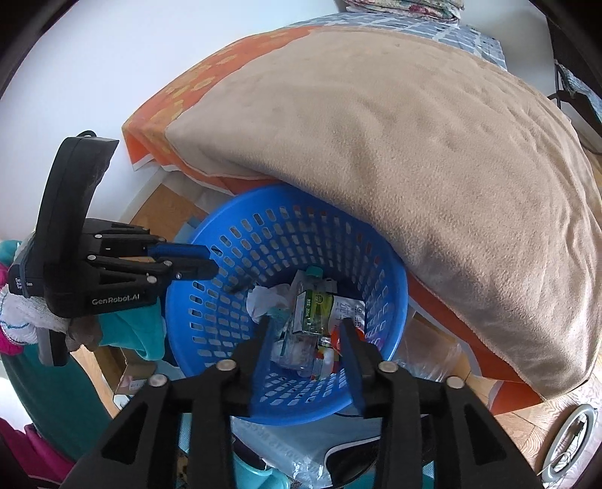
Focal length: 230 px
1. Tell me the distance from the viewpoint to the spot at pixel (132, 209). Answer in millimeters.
approximately 728 millimeters
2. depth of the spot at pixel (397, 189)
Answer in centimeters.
approximately 15.6 centimeters
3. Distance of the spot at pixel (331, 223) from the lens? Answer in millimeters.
approximately 283 millimeters
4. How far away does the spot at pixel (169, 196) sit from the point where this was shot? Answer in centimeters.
approximately 72.2 centimeters
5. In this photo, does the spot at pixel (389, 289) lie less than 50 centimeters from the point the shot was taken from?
yes
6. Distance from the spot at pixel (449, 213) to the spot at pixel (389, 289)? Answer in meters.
approximately 0.094 meters
